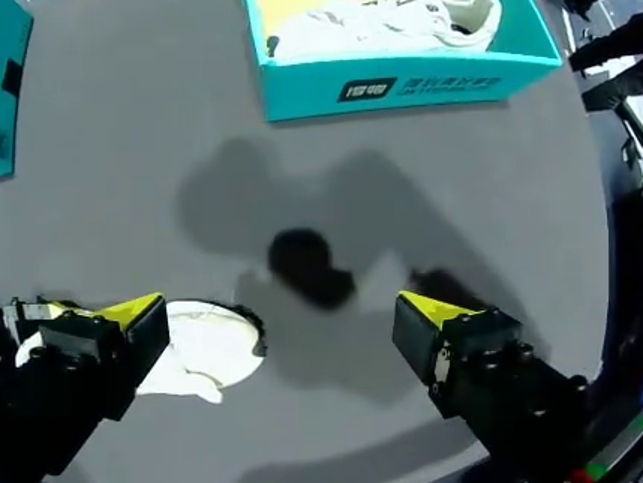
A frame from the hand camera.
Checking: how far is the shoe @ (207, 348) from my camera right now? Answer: 0.29 meters
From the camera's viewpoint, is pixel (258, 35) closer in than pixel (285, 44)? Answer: yes
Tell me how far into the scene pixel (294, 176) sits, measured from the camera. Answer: 0.36 meters
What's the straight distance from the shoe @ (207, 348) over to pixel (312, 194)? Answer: 0.21 meters
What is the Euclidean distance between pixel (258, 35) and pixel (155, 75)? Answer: 0.21 meters
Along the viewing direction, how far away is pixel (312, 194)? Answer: 0.36 meters
